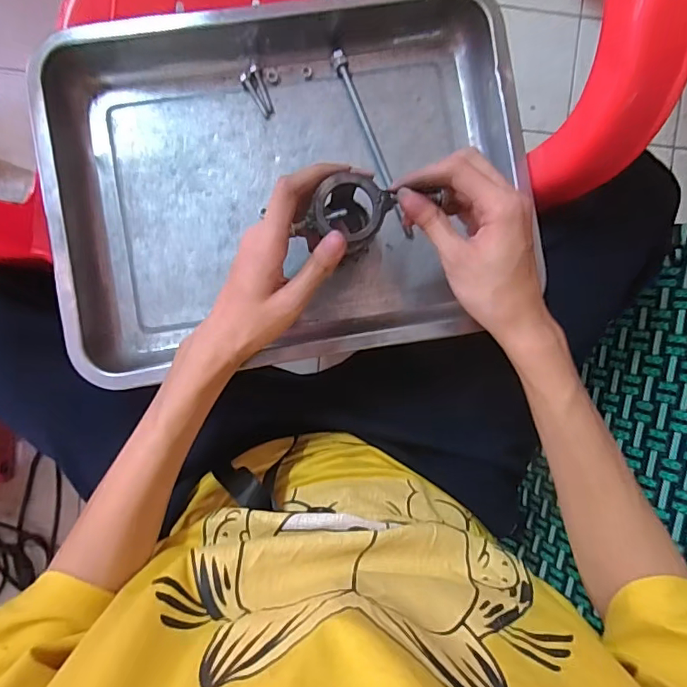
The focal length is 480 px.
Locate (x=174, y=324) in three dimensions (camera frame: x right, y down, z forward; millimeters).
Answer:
(-151, -17, 426)

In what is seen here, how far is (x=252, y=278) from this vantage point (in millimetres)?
328

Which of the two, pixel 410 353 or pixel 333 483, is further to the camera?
pixel 410 353

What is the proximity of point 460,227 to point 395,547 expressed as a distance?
25.1cm

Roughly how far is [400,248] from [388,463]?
202mm

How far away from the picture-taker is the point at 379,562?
1.195ft

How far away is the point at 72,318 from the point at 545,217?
427 mm

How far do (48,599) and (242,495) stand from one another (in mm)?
142

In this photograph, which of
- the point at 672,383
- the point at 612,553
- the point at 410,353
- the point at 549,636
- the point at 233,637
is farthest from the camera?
the point at 672,383

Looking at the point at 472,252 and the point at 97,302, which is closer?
the point at 472,252

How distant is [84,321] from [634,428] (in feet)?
2.02

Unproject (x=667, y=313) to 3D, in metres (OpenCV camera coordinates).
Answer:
(0.381, -0.036, 0.575)

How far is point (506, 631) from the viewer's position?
11.88 inches

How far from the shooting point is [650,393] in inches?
23.02

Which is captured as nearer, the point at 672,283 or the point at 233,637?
the point at 233,637

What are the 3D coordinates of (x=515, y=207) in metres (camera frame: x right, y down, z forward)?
(0.109, -0.086, 0.306)

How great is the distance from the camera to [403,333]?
398 mm

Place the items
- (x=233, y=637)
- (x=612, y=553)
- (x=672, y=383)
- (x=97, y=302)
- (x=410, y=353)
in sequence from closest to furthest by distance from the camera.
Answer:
1. (x=233, y=637)
2. (x=612, y=553)
3. (x=97, y=302)
4. (x=410, y=353)
5. (x=672, y=383)

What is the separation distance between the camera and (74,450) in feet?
1.48

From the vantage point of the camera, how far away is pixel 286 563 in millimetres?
342

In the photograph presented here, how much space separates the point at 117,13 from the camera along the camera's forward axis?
1.397ft

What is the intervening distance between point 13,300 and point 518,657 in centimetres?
46.5

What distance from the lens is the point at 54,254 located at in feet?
1.23
